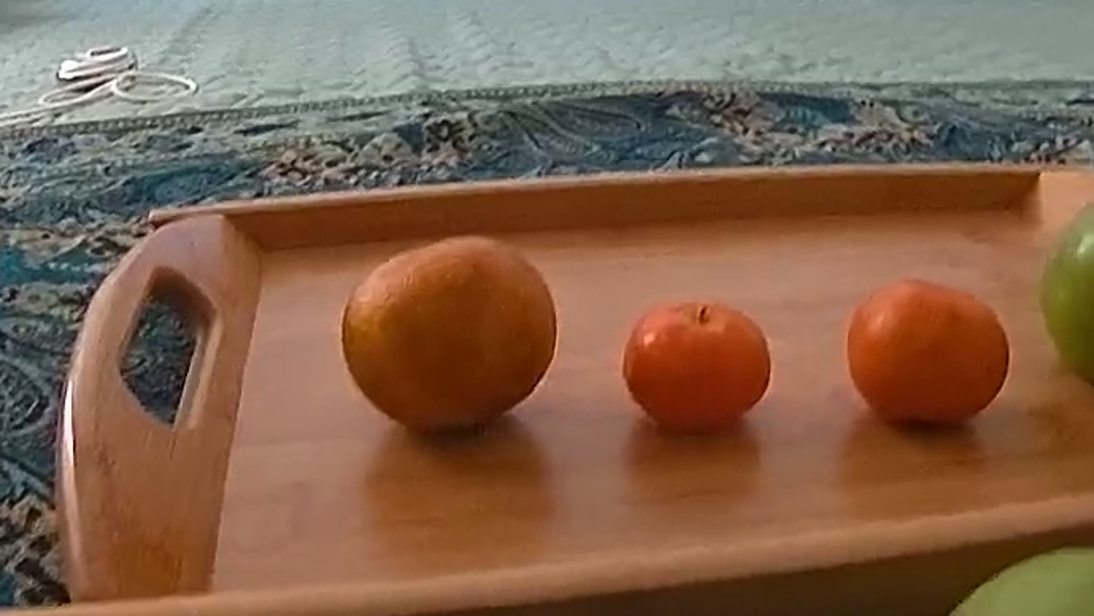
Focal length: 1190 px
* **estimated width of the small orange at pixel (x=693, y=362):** 3.7 centimetres.
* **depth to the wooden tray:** 25.6 centimetres.
